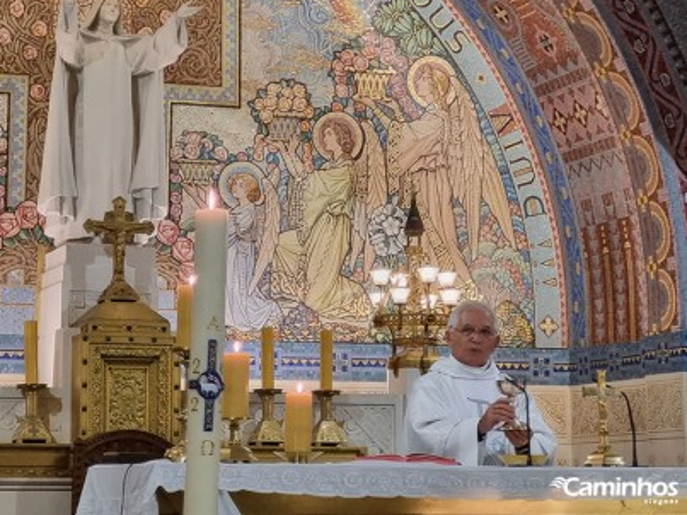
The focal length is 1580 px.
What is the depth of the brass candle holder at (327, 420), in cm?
1114.1
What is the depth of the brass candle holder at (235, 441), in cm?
660.9
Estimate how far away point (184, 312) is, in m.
7.754
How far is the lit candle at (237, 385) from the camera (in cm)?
516.8
